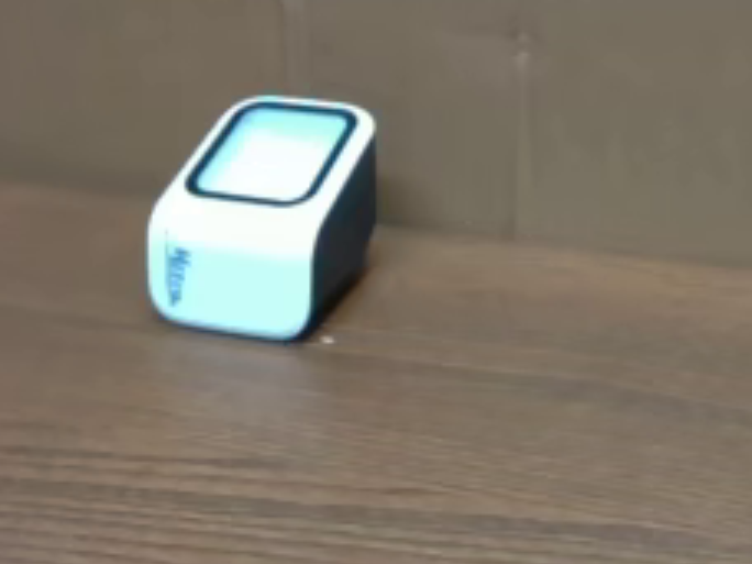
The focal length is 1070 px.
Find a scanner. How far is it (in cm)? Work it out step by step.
Position in the image: (262, 219)
Endpoints: (161, 201), (370, 231)
Span in pixels = √((370 − 161)² + (231 − 201)²) = 211 px
Actual span ≈ 10.8 cm
Distance from the camera = focal length × actual span ÷ span in pixels = 1070 × 10.8 ÷ 211 = 54.8 cm
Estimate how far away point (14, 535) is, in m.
0.39
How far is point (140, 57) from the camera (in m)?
0.68
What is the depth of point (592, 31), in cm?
59.8
